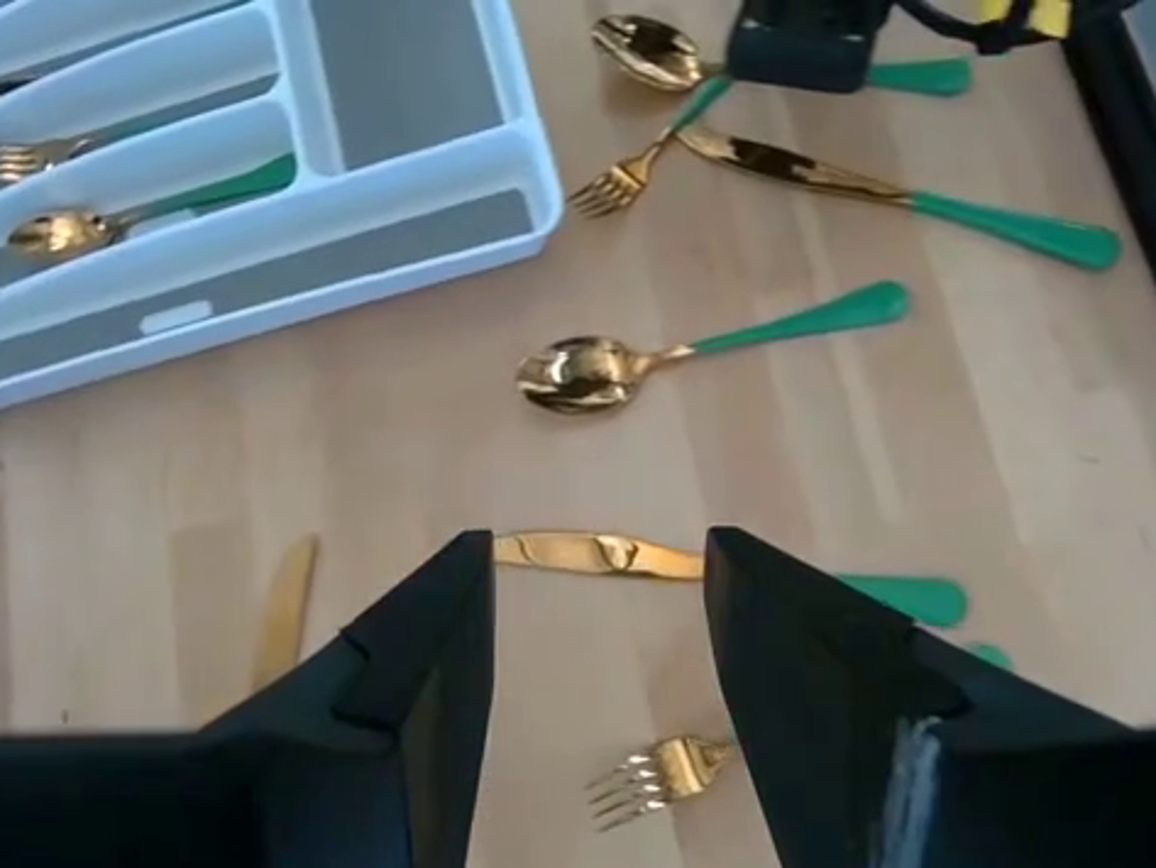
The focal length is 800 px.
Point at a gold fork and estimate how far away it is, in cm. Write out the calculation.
Location: (663, 773)
Edge pixels: (650, 745), (673, 800)
Size in pixels = sqrt((673 - 650)**2 + (800 - 745)**2) = 60 px
True size ~ 2.6 cm
Distance from the camera = focal length * true size / size in pixels = 800 * 2.6 / 60 = 34.7 cm
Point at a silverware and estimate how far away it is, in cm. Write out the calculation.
Location: (1081, 243)
Edge pixels: (687, 145), (1121, 254)
Size in pixels = sqrt((1121 - 687)**2 + (254 - 145)**2) = 447 px
True size ~ 22.2 cm
Distance from the camera = focal length * true size / size in pixels = 800 * 22.2 / 447 = 39.7 cm
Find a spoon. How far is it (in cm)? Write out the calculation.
Location: (582, 377)
Edge pixels: (519, 386), (902, 317)
Size in pixels = sqrt((902 - 519)**2 + (386 - 317)**2) = 389 px
True size ~ 19.6 cm
Distance from the camera = focal length * true size / size in pixels = 800 * 19.6 / 389 = 40.3 cm
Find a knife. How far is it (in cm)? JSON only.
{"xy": [556, 551], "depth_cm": 39.7}
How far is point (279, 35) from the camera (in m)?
0.427
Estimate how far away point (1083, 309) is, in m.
0.390
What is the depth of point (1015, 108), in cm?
41.5
